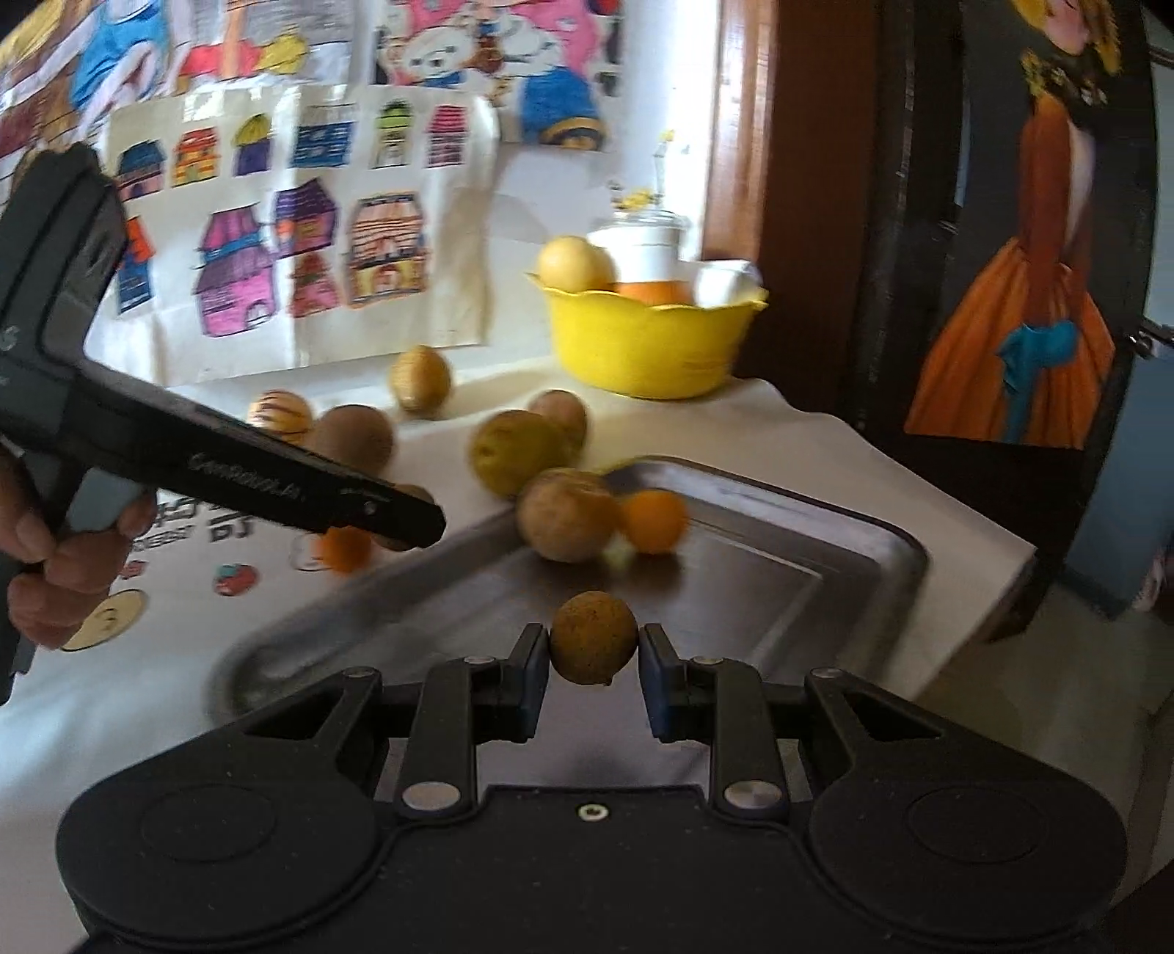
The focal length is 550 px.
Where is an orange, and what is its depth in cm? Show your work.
Position in the image: (654, 514)
Opposite edges: (654, 488), (656, 554)
Apparent span = √((656 − 654)² + (554 − 488)²) = 66 px
Actual span ≈ 3.2 cm
Depth = focal length × actual span ÷ apparent span = 550 × 3.2 ÷ 66 = 26.7 cm
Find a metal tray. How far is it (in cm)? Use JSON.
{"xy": [780, 581], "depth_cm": 25.4}
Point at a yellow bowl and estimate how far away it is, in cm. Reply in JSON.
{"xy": [625, 346], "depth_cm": 42.3}
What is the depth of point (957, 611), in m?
0.25
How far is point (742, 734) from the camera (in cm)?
7.0
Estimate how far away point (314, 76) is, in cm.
30.8
